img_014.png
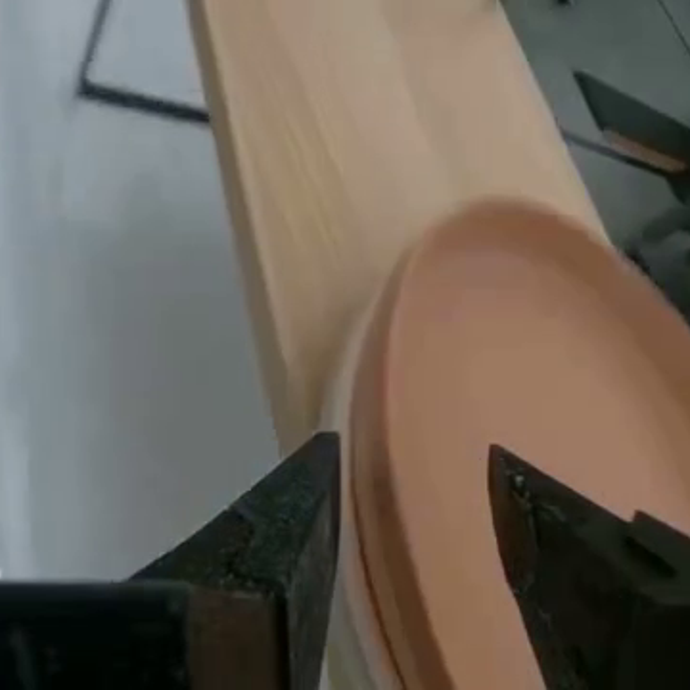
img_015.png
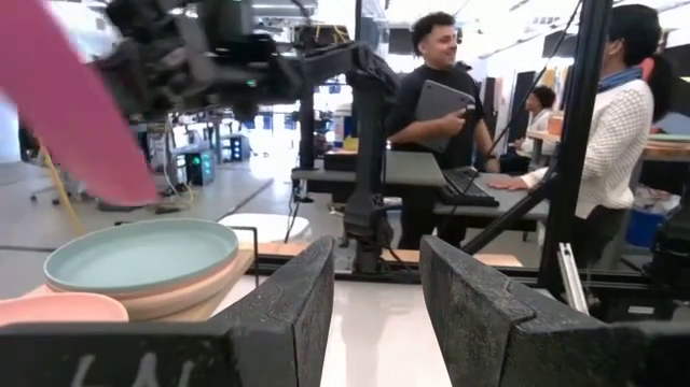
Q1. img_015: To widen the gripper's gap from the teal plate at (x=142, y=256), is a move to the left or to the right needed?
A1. Right

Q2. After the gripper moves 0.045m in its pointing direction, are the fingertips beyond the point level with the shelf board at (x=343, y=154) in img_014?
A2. Nope

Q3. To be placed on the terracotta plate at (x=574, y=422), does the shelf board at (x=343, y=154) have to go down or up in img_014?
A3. Down

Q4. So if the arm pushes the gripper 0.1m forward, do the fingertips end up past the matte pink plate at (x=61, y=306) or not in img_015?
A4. Nope

